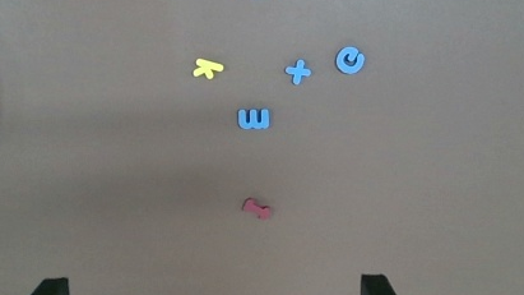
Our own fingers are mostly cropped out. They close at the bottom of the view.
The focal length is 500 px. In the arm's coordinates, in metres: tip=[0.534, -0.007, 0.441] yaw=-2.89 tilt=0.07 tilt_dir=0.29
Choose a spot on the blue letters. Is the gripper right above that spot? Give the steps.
Blue letters: pixel (255, 119)
Spot straight below the gripper: (260, 111)
Error right in the image ≈ -0.007 m
Error up in the image ≈ -0.010 m
Image right, in the arm's axes = (cos(yaw), sin(yaw)) = (cos(-2.89), sin(-2.89)) = (-0.969, -0.249)
Image up, in the arm's axes = (-sin(yaw), cos(yaw)) = (0.249, -0.969)
Move = error right * image right + error up * image up = -0.007 * (-0.969, -0.249) + (-0.010) * (0.249, -0.969) = (0.004, 0.011) m
New position = tip + move = (0.534, -0.007) + (0.004, 0.011) = (0.538, 0.004) m
Length of the move = sqrt(0.004^2 + 0.011^2) = 0.012 m
Lined up (within 0.02 m)? 0.012 < 0.02, so yes
